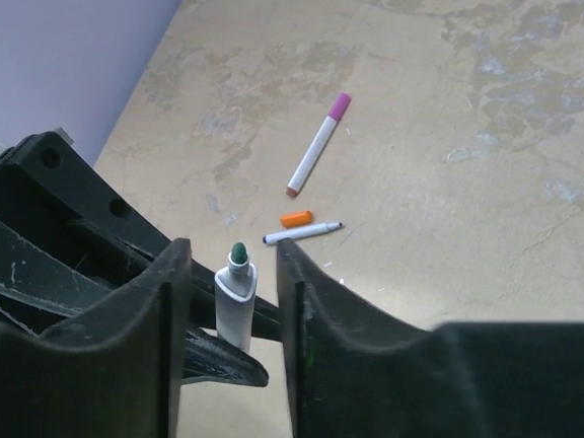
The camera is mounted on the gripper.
which way do i move the gripper sideways to get away from the orange cap at pixel <297, 219>? left
Down or up in the picture: which way must the orange cap at pixel <297, 219> go to end up at the pink cap at pixel <342, 102>? up
The pink cap at pixel <342, 102> left or right of gripper? right
If the gripper were moved 9 inches forward, would its fingertips stop short of the orange cap at pixel <297, 219>? True or false? false
